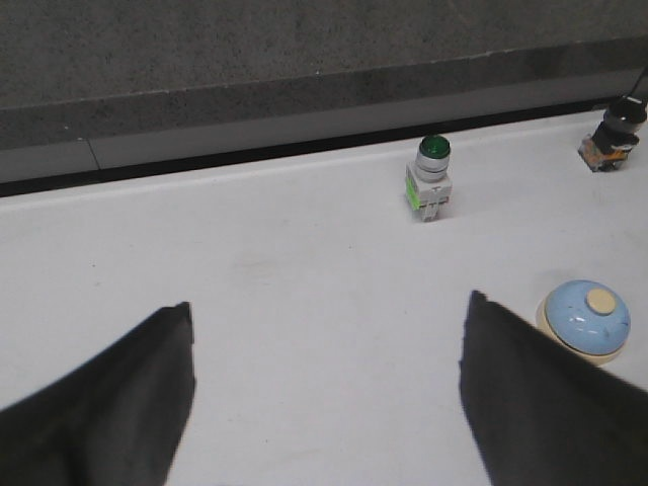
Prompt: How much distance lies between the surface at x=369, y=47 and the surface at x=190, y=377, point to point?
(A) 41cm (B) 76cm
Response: (A)

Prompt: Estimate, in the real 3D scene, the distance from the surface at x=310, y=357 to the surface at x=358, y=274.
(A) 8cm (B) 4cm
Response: (A)

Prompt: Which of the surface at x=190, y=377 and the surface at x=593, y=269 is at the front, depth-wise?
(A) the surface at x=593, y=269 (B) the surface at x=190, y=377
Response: (B)

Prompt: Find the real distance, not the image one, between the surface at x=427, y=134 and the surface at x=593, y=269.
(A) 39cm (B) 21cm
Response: (B)

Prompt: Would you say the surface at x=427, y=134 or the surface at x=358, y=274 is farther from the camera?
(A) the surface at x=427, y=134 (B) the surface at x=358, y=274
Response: (A)

